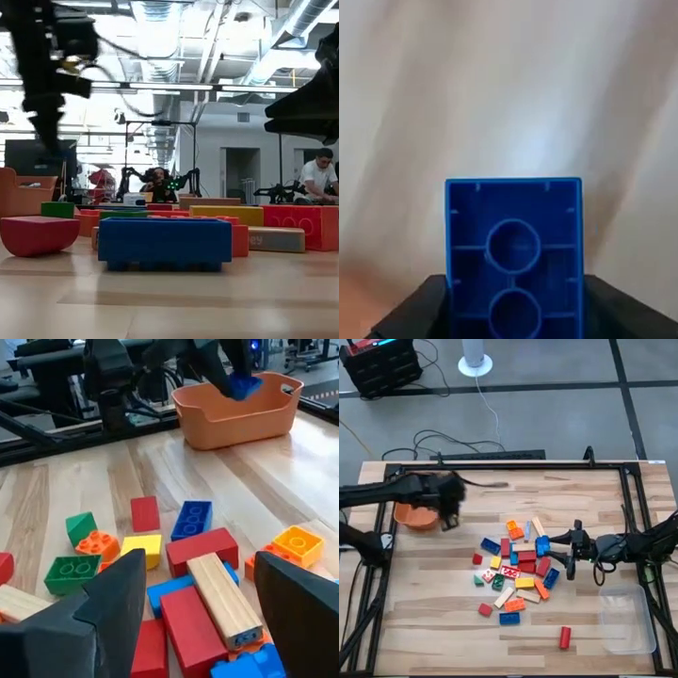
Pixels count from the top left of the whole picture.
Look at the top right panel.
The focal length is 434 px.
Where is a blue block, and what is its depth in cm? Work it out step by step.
Position in the image: (515, 285)
Opposite edges: (446, 285), (583, 284)
Size in pixels = √((583 − 446)² + (285 − 284)²) = 137 px
Real size ≈ 3.1 cm
Distance from the camera = focal length × real size / size in pixels = 434 × 3.1 / 137 = 9.8 cm
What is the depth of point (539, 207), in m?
0.101
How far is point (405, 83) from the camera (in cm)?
22.8
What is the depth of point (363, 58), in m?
0.233
